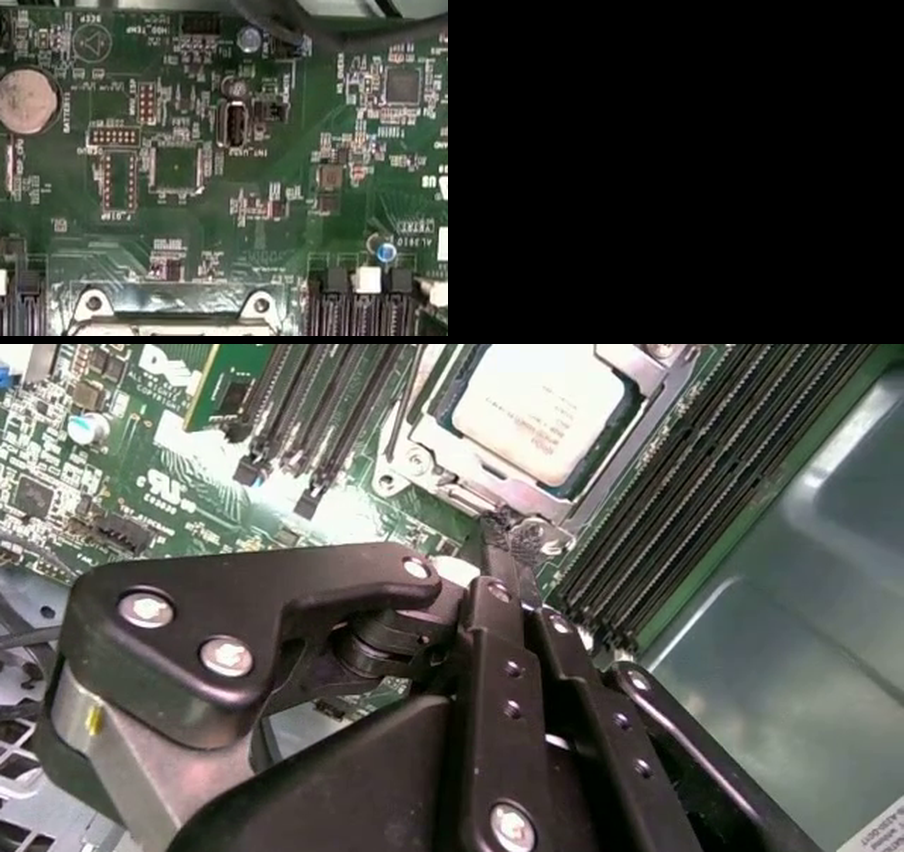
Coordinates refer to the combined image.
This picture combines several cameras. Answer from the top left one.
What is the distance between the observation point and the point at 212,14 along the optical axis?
190 mm

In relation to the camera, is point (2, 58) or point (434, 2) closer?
point (2, 58)

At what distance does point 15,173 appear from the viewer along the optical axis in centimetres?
18.9

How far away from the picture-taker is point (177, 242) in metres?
0.201

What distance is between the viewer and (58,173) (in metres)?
0.191

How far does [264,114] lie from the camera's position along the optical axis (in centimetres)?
19.7

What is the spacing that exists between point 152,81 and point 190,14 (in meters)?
0.024

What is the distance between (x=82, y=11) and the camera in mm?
185

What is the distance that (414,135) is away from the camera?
209 mm

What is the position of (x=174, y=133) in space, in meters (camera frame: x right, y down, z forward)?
(-0.016, -0.011, 0.195)

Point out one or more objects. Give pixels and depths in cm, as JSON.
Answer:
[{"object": "motherboard", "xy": [179, 168], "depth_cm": 19.7}]

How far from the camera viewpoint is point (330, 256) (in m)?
0.210

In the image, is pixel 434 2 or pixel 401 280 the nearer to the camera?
pixel 401 280

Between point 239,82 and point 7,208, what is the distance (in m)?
0.085

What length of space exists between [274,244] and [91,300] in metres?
0.064

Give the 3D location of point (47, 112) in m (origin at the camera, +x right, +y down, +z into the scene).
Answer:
(-0.055, -0.017, 0.181)

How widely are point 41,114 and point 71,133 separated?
13 mm
